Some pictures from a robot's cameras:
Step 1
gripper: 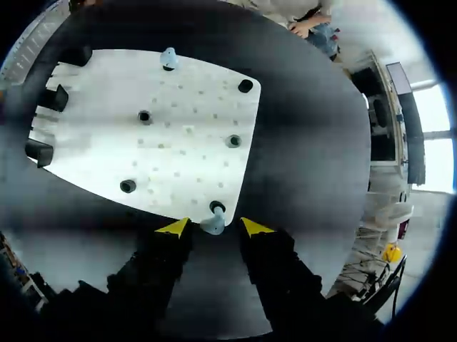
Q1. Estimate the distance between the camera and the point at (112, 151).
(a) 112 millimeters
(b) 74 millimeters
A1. (a)

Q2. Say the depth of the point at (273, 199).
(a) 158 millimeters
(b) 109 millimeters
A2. (a)

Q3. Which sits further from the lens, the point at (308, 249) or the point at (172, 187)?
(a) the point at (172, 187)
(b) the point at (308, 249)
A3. (b)

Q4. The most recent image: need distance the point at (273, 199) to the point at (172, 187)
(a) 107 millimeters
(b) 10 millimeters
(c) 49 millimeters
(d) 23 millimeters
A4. (a)

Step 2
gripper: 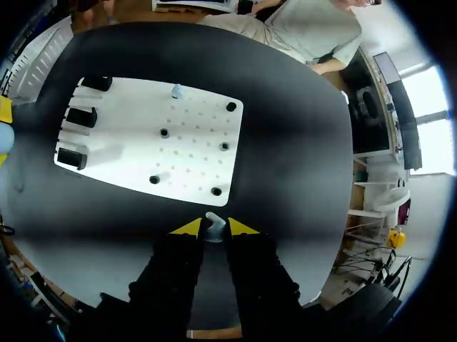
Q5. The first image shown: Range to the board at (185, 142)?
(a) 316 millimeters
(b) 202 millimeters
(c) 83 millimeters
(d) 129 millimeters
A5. (d)

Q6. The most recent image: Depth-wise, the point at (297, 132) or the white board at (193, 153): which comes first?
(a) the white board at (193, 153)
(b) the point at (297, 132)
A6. (a)

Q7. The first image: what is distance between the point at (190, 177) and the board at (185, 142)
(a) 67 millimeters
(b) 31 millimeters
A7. (b)

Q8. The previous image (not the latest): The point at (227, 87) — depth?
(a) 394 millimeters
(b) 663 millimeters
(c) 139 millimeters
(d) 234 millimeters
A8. (c)

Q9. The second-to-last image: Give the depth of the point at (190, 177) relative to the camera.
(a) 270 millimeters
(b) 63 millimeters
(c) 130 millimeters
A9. (c)

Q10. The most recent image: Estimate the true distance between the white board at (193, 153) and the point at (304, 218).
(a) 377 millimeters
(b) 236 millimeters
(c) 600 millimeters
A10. (b)

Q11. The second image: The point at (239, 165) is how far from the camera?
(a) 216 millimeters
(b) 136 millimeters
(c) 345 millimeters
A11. (a)

